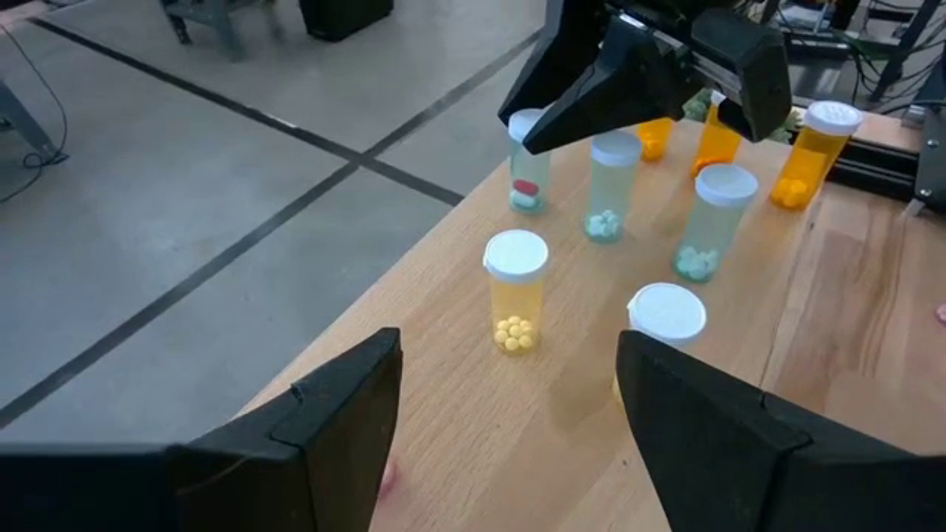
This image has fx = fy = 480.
Which piece, left or right, would the yellow bottle at pixel (832, 118) land in if the picture were sliced top to bottom at a point between the white-capped translucent green medicine bottle at pixel (615, 147) and the yellow bottle at pixel (832, 118)?
right
If someone said the white-capped translucent green medicine bottle at pixel (615, 147) is to the right of the yellow bottle at pixel (832, 118) in this photo, would they be right?
no
Using top-left origin pixel coordinates, which of the white cap at pixel (518, 250) or the yellow bottle at pixel (832, 118) has the minimum vertical coordinate?
the yellow bottle
